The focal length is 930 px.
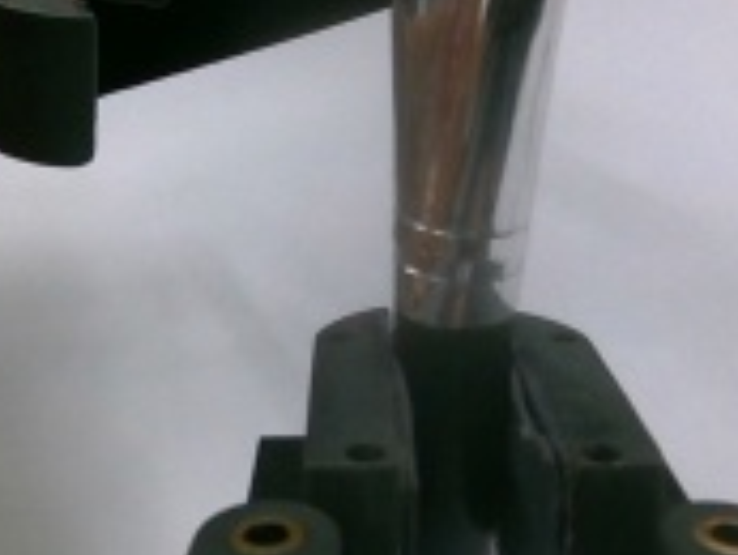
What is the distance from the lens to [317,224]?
1.156 feet

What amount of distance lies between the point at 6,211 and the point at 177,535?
0.767 ft

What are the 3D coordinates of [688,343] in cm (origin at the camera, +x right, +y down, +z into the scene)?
(8.9, 1.9, 25.7)

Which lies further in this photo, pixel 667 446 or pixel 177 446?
pixel 177 446

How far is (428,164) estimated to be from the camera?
0.074 meters

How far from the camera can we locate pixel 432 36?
70mm

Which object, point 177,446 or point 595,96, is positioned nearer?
point 177,446

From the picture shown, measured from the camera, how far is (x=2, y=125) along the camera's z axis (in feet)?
0.428

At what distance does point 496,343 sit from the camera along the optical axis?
8.0 cm

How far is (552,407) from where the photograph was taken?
0.077 meters

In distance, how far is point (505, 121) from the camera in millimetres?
72

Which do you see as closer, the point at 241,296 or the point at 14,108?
the point at 14,108

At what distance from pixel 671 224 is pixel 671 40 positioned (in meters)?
0.150

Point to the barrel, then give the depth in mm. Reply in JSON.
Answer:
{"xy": [484, 96], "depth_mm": 70}

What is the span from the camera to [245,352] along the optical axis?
296mm

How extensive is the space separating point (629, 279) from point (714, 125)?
0.331ft

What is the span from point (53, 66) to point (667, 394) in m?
0.178

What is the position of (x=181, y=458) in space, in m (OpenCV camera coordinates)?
(-0.053, 0.051, 0.260)
